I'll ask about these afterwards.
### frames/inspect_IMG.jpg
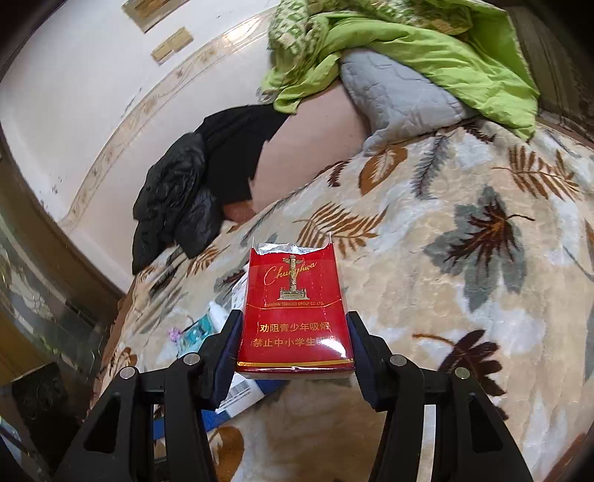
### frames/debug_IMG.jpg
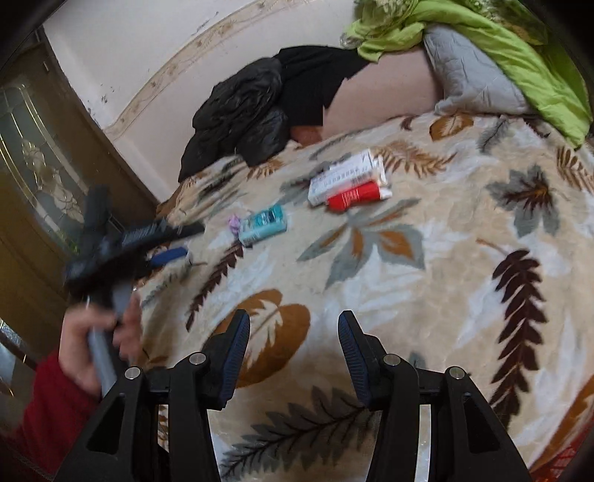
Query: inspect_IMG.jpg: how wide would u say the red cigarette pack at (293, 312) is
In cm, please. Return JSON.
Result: {"value_cm": 5.0}
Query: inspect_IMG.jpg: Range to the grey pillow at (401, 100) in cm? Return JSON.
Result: {"value_cm": 33.7}
